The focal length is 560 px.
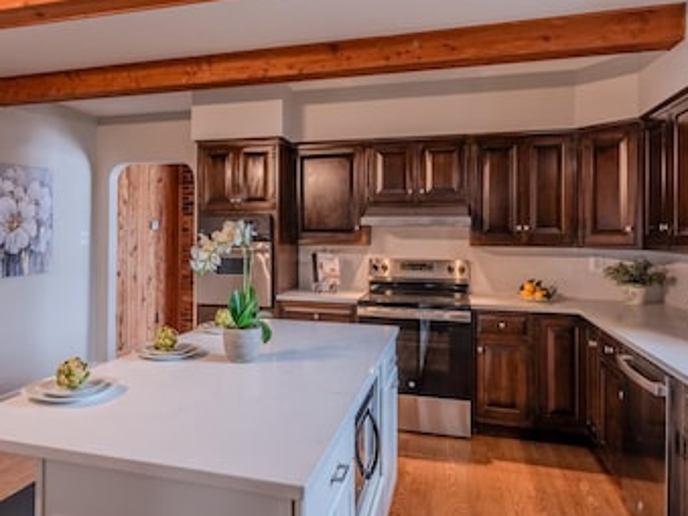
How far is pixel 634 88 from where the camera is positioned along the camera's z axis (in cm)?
406

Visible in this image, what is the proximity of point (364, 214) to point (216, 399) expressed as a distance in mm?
2918

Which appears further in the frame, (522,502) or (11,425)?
(522,502)

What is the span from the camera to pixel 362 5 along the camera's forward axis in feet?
9.21

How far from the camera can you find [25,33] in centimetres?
293

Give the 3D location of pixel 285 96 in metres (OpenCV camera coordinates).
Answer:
(-0.48, -1.27, 4.33)

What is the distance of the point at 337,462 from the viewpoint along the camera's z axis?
157 centimetres

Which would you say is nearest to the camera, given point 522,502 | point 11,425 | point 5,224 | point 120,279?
point 11,425

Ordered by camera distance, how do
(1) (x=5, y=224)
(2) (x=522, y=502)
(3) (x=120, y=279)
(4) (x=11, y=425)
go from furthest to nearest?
(3) (x=120, y=279), (1) (x=5, y=224), (2) (x=522, y=502), (4) (x=11, y=425)

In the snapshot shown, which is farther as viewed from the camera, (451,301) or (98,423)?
(451,301)

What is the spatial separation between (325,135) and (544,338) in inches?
88.1

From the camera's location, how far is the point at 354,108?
465 cm

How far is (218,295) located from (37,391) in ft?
9.37

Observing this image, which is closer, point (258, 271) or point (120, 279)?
point (258, 271)

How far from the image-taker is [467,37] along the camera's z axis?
10.6 feet

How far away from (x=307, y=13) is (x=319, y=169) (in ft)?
5.85

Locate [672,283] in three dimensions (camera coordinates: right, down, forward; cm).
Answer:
(214, 15, 415)

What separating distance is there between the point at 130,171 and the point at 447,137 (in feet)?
11.7

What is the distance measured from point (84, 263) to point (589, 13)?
4491mm

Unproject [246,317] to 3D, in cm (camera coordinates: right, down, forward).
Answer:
(-39, 23, 219)

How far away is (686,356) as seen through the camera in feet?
8.50

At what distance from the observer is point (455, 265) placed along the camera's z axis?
15.2 ft

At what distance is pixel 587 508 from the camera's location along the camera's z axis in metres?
3.21
